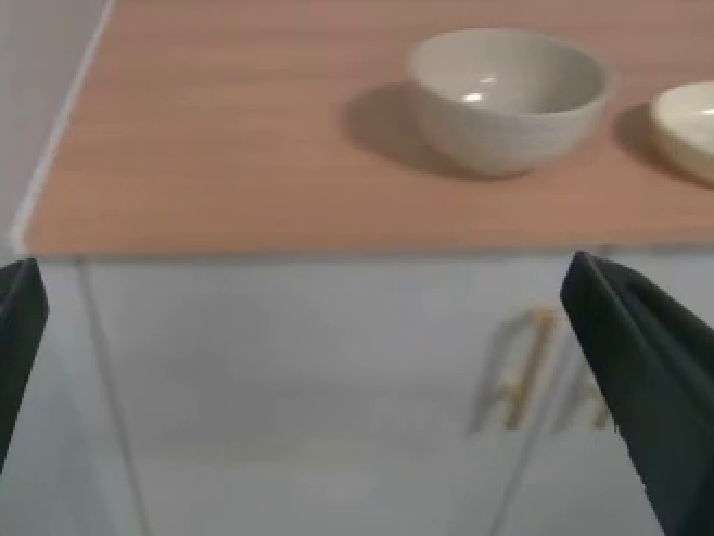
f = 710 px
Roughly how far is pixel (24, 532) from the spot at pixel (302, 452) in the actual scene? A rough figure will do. About 27 centimeters apart.
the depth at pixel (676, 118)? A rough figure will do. Depth: 61 centimeters.
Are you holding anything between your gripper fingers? No, nothing is held.
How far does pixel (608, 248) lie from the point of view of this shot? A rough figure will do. Estimated at 52 centimeters.
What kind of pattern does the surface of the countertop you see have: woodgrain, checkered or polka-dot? Woodgrain
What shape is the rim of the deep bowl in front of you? The rim of the bowl is round.
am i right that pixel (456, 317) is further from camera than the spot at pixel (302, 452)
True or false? false
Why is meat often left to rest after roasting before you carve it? Resting helps the meat keep more of its juices when it is cut.
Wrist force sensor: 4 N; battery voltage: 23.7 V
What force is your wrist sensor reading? My wrist force sensor is reading 4 N.
